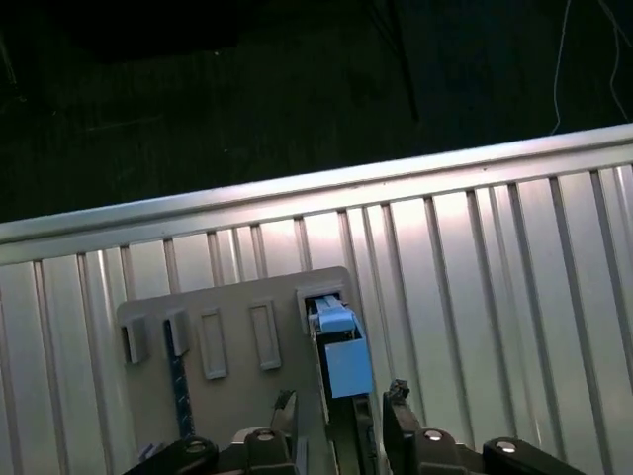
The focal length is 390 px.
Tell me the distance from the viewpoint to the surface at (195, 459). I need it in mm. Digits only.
100
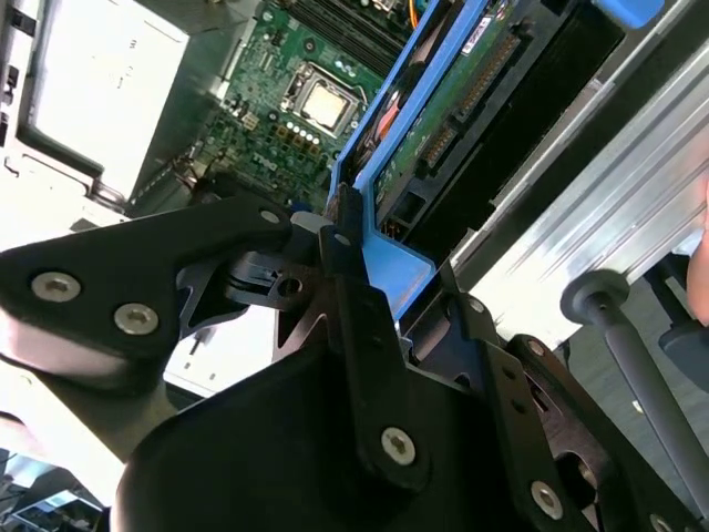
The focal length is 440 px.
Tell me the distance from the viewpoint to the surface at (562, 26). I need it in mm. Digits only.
105
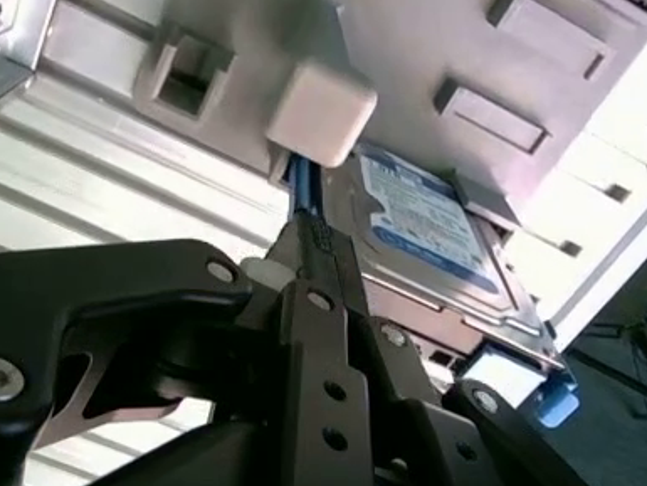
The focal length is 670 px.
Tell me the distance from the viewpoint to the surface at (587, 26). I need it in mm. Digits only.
335
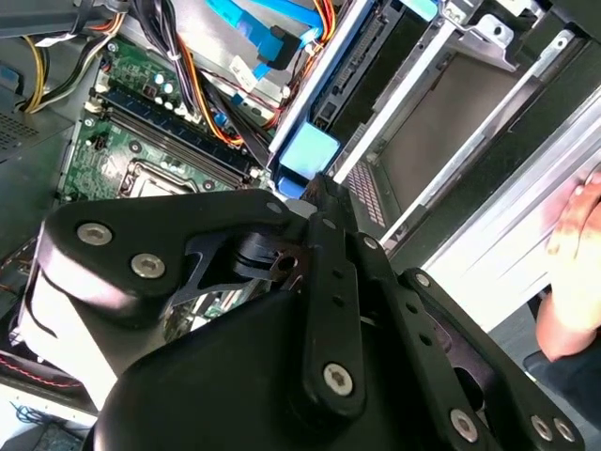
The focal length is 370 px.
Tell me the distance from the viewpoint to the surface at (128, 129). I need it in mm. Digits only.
330
